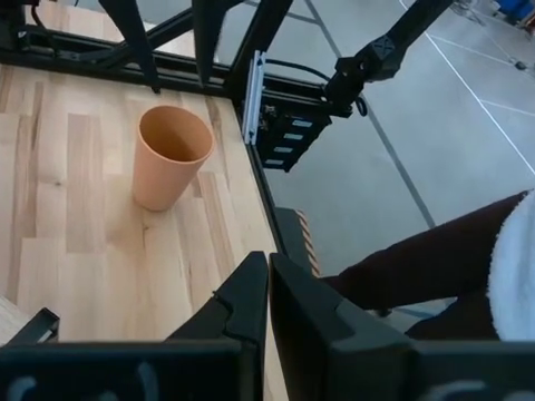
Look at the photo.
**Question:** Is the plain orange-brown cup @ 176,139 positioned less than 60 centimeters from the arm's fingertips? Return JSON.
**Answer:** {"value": true}

